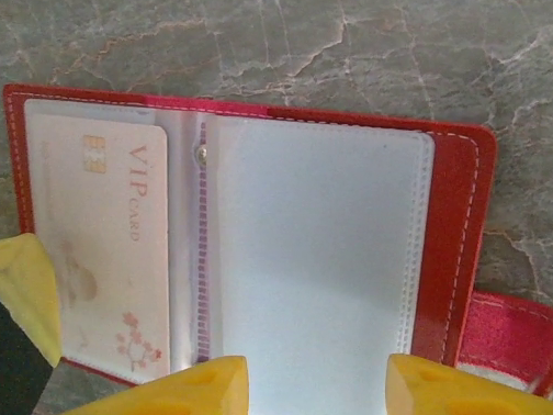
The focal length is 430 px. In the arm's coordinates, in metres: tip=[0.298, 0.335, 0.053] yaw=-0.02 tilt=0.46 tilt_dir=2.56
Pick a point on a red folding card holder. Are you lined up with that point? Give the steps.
Red folding card holder: pixel (459, 227)
Where the gripper would land: (354, 320)
Offset right in the image ≈ 0.025 m
Offset up in the image ≈ 0.029 m
Image right, in the arm's axes = (cos(yaw), sin(yaw)) = (cos(-0.02), sin(-0.02)) = (1.000, -0.020)
Image up, in the arm's axes = (-sin(yaw), cos(yaw)) = (0.020, 1.000)
Move = offset right · image right + offset up · image up = 0.025 · (1.000, -0.020) + 0.029 · (0.020, 1.000) = (0.026, 0.029) m
Goal = tip + move = (0.298, 0.335) + (0.026, 0.029) = (0.324, 0.364) m
Length of the move = √(0.026² + 0.029²) = 0.039 m
Lined up (within 0.02 m)? 0.039 ≥ 0.02, so no
